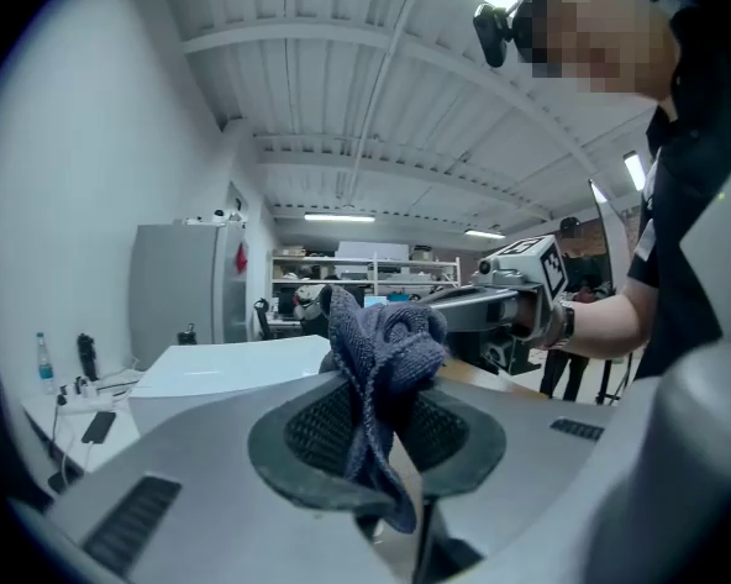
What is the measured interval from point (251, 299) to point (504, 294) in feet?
7.931

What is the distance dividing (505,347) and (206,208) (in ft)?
6.320

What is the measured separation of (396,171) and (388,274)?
2.225 metres

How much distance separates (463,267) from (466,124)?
3662 millimetres

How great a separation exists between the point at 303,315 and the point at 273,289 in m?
2.200

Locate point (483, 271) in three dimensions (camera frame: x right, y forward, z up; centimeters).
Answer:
(14.8, 20.9, 2.5)

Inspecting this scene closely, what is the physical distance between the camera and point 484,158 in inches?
71.63

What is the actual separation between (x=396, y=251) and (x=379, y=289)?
3.264ft

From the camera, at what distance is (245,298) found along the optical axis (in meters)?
1.153

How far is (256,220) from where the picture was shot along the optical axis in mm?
2015

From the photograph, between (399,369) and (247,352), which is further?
(247,352)

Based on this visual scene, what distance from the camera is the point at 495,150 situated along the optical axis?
5.332 feet

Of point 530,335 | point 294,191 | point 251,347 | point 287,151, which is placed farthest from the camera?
point 294,191

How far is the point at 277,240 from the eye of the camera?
3787 millimetres

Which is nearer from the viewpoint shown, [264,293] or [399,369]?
[399,369]

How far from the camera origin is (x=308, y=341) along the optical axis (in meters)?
0.559

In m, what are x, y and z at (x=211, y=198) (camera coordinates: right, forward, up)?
(-1.295, 1.193, 0.764)

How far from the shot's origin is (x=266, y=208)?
9.552 ft

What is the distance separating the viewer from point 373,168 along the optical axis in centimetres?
206.8

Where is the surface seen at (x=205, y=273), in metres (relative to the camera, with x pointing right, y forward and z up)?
(-0.748, 0.717, 0.076)

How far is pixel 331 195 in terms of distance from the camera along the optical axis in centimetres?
301.1

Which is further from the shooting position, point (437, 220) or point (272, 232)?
point (437, 220)

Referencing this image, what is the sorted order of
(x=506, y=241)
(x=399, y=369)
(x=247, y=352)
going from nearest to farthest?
(x=399, y=369)
(x=247, y=352)
(x=506, y=241)
